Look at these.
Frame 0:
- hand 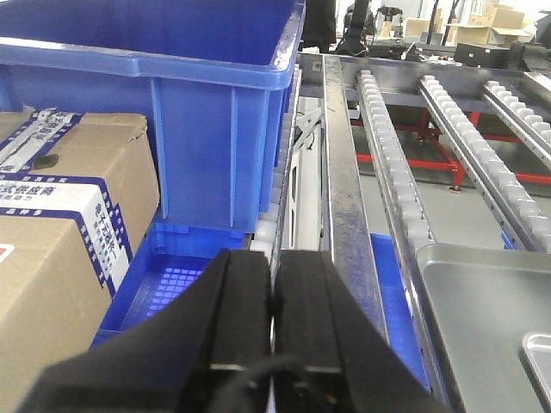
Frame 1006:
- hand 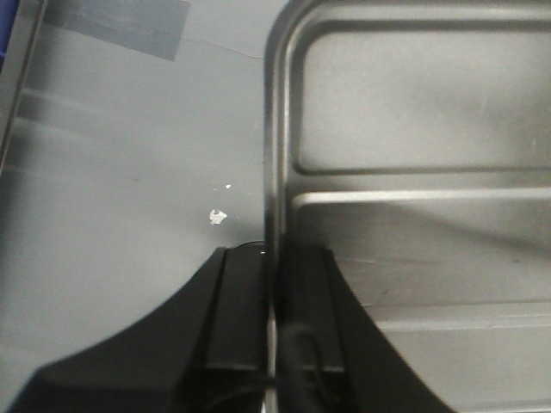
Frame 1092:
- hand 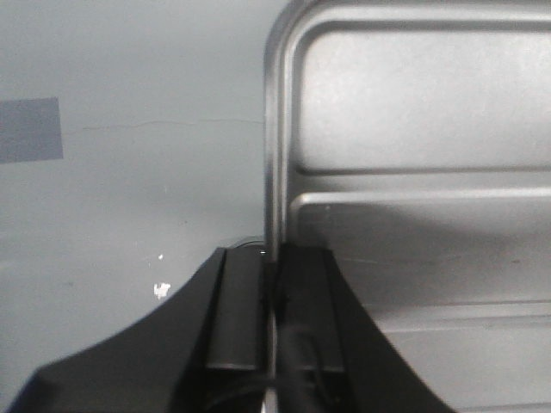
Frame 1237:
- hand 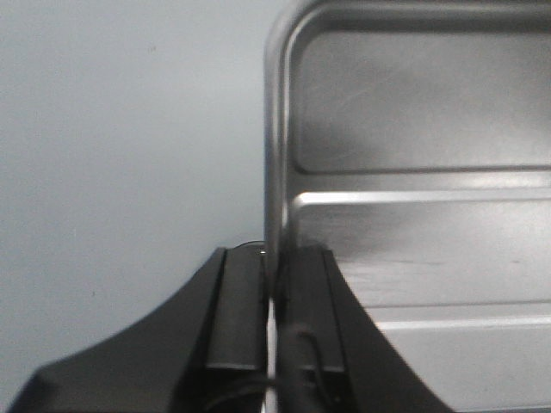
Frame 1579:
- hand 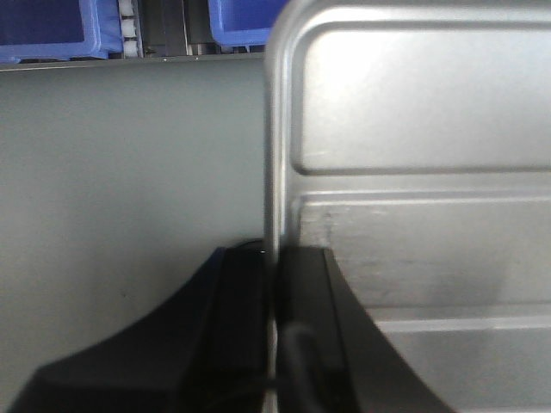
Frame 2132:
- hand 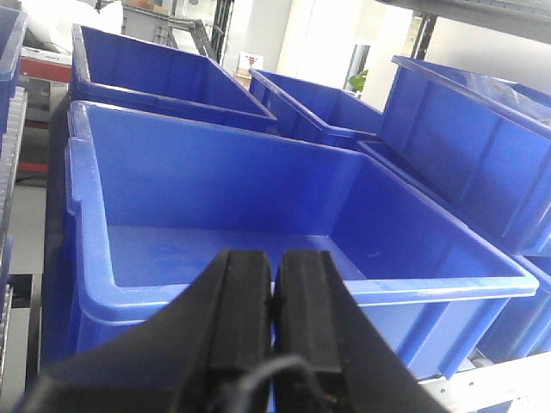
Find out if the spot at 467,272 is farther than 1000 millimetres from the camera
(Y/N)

N

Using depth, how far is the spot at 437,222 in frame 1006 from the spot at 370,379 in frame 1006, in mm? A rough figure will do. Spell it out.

sixty-eight millimetres

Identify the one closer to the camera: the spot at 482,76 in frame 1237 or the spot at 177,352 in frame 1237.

the spot at 177,352 in frame 1237

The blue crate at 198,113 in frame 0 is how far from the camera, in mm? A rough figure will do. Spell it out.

three hundred fifty-four millimetres

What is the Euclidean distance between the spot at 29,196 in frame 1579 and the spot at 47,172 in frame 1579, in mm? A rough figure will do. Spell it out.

seventy-two millimetres

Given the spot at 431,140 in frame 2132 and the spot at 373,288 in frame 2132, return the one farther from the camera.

the spot at 431,140 in frame 2132

